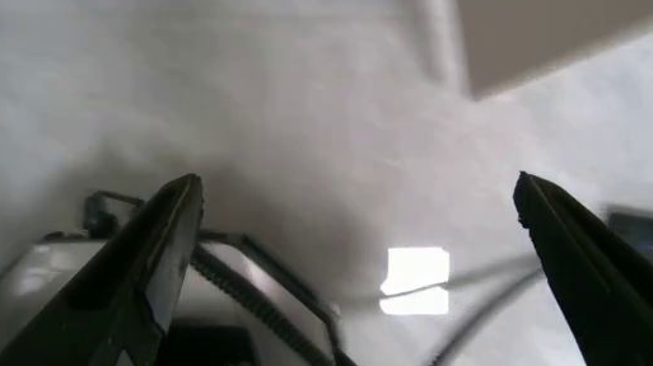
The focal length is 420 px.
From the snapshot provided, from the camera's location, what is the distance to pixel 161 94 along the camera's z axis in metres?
0.71

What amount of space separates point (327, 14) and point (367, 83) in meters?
0.14

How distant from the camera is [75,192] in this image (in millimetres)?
718

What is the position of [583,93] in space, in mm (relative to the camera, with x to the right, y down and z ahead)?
(444, -155, 710)

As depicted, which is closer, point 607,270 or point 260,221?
point 607,270

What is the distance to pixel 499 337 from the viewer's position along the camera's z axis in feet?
2.42

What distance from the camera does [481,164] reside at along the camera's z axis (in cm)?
71.6

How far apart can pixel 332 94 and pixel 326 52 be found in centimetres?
7.2

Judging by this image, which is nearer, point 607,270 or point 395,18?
point 607,270

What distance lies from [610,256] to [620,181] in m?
0.77

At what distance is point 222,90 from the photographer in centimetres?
71.5

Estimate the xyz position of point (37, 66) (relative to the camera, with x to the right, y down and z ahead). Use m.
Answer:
(-0.493, -0.199, 0.709)

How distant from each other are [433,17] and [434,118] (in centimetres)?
17.3

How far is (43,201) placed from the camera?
2.356ft

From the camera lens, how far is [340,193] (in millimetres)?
719

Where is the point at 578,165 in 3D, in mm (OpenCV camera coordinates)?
(440, -30, 716)

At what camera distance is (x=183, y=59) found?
71.3cm

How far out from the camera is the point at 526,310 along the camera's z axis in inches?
28.80

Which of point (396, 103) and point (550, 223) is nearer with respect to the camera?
point (550, 223)

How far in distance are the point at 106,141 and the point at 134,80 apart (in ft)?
0.38

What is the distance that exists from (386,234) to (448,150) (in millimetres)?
181
